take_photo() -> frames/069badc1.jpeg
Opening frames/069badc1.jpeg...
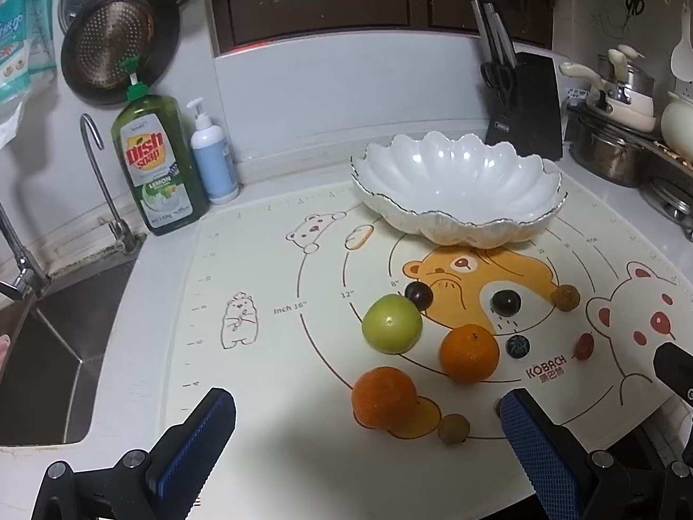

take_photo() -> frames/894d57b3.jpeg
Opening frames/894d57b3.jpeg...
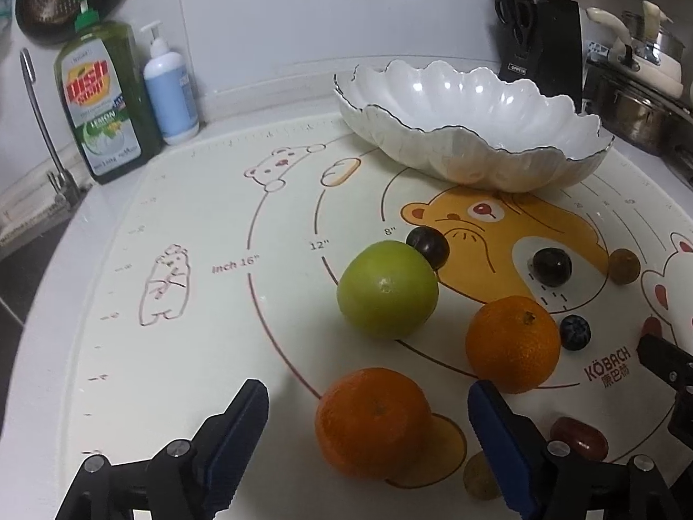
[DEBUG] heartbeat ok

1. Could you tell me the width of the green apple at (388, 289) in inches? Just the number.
1.7
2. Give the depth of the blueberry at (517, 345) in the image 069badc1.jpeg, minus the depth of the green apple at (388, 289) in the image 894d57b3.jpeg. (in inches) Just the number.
4.5
